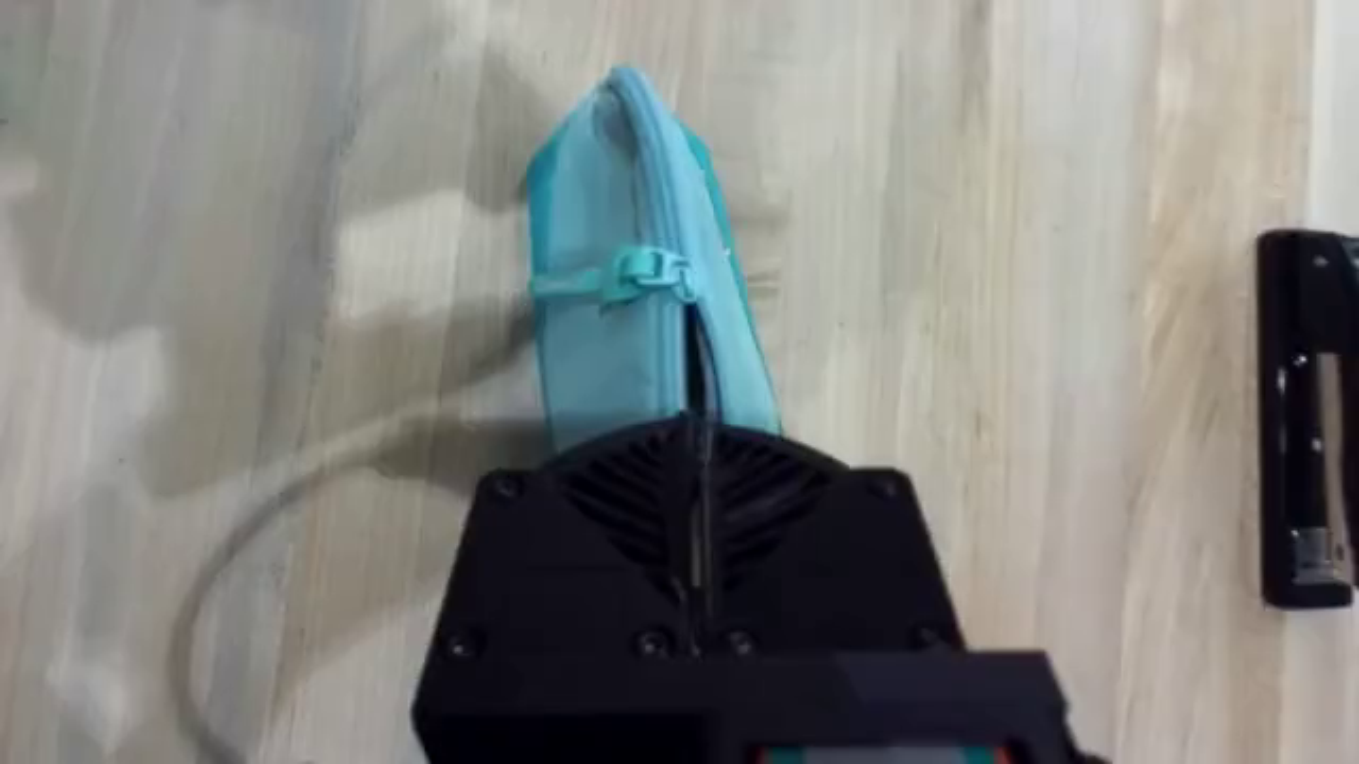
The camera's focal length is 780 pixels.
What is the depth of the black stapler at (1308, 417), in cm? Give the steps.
Real span ≈ 18.1 cm
Edges: (1308, 230), (1308, 608)
Span in the image = 608 - 230 = 378 px
Depth = focal length × real span / span in the image = 780 × 18.1 / 378 = 37.3 cm
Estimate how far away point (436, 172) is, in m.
0.317
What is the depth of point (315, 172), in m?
0.309
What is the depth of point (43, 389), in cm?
28.7
